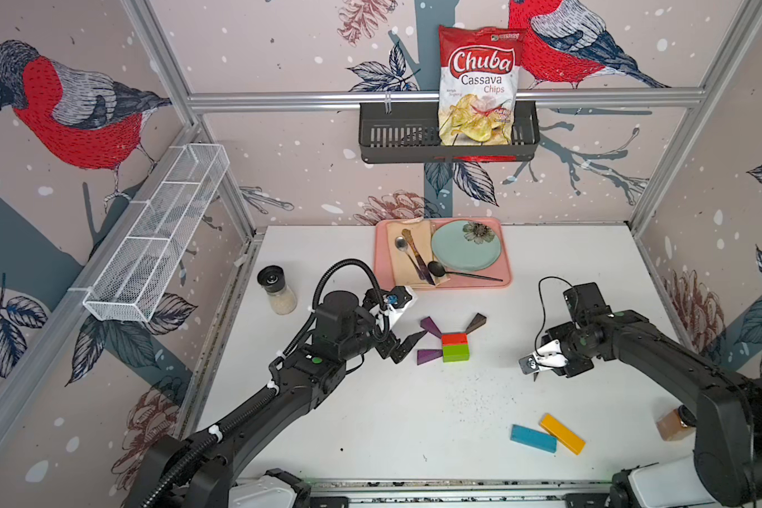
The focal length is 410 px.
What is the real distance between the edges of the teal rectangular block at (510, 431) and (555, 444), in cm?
9.3
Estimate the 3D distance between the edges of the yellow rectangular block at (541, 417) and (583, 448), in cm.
9.6
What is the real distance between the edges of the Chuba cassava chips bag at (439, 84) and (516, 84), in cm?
16.3
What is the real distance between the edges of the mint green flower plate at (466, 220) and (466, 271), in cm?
17.3
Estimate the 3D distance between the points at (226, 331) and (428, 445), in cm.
58.2
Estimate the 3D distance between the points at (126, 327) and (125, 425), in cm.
18.7
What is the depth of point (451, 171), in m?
1.139
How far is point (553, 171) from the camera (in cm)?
113.5
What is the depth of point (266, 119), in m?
1.014
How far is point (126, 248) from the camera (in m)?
0.724
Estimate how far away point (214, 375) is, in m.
0.951
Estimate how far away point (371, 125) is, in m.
0.958
